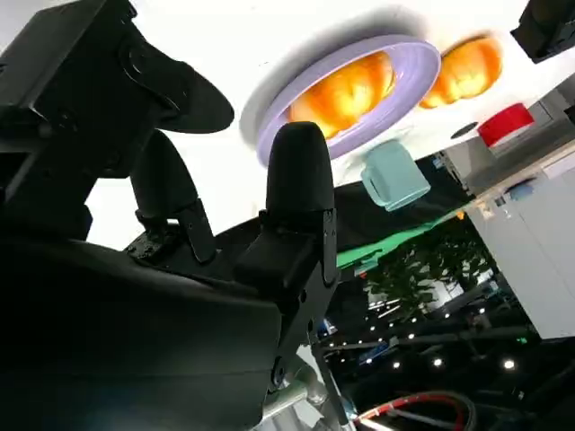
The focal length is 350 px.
Input: How far into the scene is the spot at (524, 202), counting from the camera?
Output: It's roughly 2.22 meters from the lens.
Input: How far is the spot at (497, 294) from me, looking through this camera?
Output: The spot at (497, 294) sits about 4.06 meters away.
Input: Range to the spot at (443, 343)?
Output: It's 4.39 meters away.
